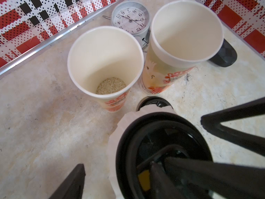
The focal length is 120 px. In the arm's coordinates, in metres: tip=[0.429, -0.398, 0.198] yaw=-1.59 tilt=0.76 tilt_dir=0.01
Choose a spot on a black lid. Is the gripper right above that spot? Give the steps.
Black lid: pixel (127, 145)
Going straight down, the gripper lands at: (116, 168)
Gap right in the picture ~ 0.010 m
Gap up in the picture ~ 0.018 m
Picture right, in the arm's axes = (cos(yaw), sin(yaw)) = (cos(-1.59), sin(-1.59)) = (-0.019, -1.000)
Picture up, in the arm's axes = (-sin(yaw), cos(yaw)) = (1.000, -0.019)
Move = gap right * picture right + gap up * picture up = 0.010 * (-0.019, -1.000) + 0.018 * (1.000, -0.019) = (0.018, -0.010) m
New position = tip + move = (0.429, -0.398) + (0.018, -0.010) = (0.447, -0.408) m
Length of the move = sqrt(0.018**2 + (-0.010)**2) = 0.021 m
Lined up (within 0.02 m)? 0.021 >= 0.02, so no
